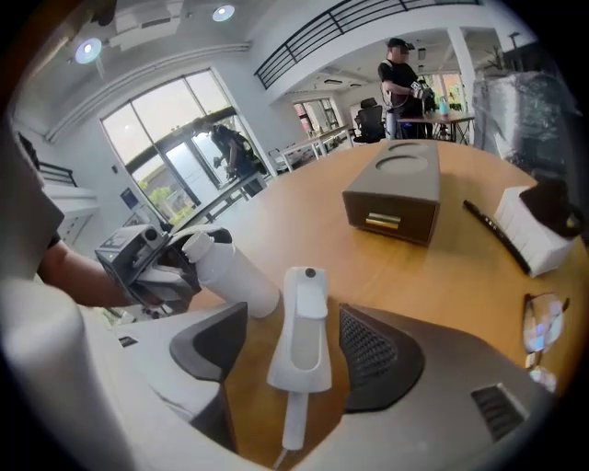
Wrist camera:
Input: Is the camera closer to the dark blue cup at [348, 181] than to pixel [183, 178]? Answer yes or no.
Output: dark blue cup not visible
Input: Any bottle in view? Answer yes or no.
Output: yes
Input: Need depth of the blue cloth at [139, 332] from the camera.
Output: can't see any blue cloth
